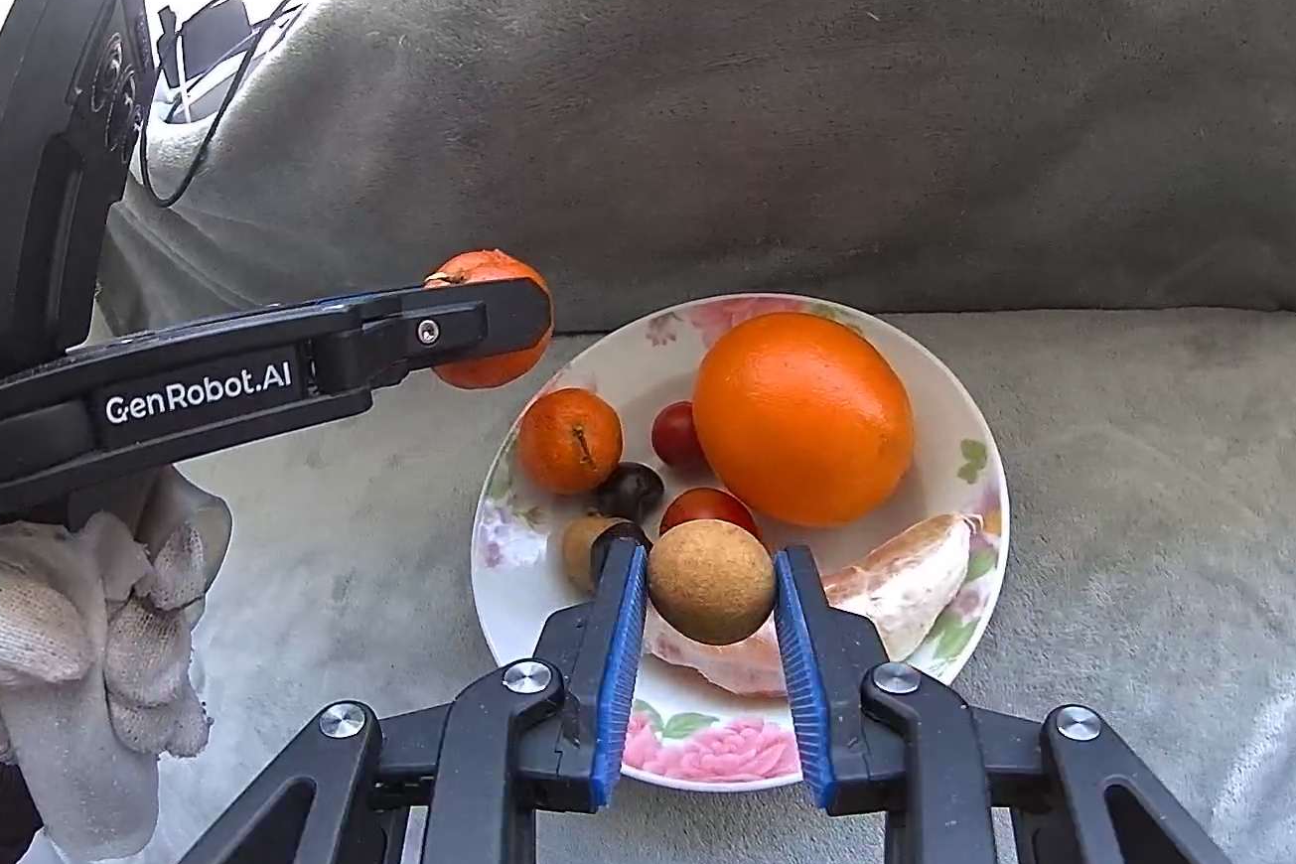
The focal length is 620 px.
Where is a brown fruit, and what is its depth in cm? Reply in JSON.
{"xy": [712, 582], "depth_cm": 11.0}
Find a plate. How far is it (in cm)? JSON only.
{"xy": [983, 476], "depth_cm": 18.3}
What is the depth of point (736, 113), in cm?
19.5
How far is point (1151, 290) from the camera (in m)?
0.223
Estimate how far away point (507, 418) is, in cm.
27.8
